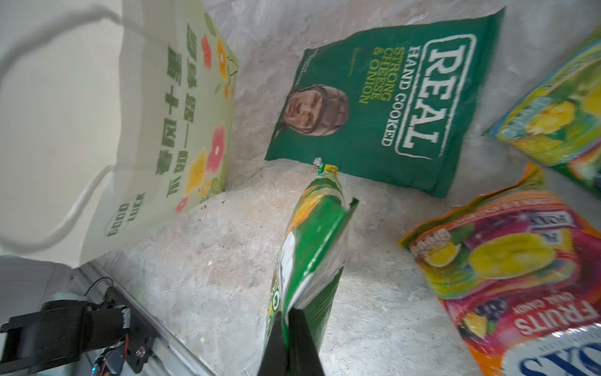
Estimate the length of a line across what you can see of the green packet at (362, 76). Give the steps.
Physical size ≈ 25.3 cm
Edge pixels: (302, 58), (473, 111)
Size in pixels = √((473 − 302)² + (111 − 58)²) = 179 px
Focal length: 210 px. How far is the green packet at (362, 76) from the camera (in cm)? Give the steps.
Distance from the camera = focal length × physical size ÷ size in pixels = 210 × 25.3 ÷ 179 = 29.7 cm
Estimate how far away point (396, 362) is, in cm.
21.7
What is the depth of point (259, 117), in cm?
39.8
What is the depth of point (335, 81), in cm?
30.8
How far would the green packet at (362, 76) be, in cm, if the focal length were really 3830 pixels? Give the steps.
Distance from the camera = focal length × physical size ÷ size in pixels = 3830 × 25.3 ÷ 179 = 541.3 cm
